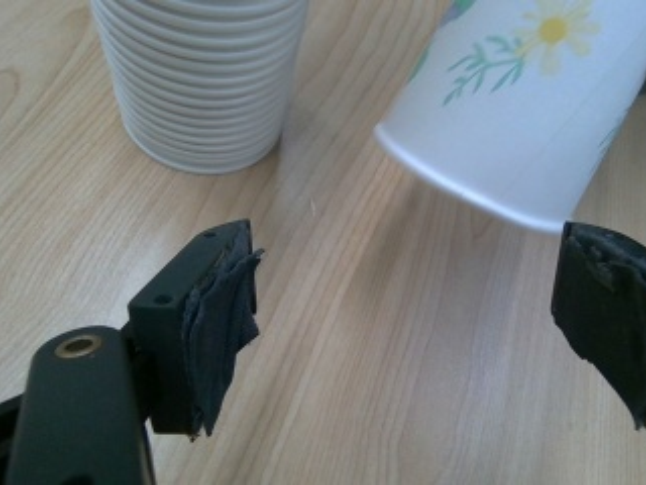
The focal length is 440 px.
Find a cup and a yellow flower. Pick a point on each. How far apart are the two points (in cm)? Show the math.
Cup: at (501, 122), depth ≈ 11.1 cm
Yellow flower: at (562, 25), depth ≈ 10.6 cm
Difference across the image ≈ 2.6 cm
Depth difference = 11.1 − 10.6 = 0.5 cm
Total distance = √(difference across the image² + depth difference²) = √(2.6² + 0.5²) = 2.6 cm
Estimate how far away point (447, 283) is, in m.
0.204
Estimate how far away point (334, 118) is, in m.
0.229
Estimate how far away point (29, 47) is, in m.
0.196
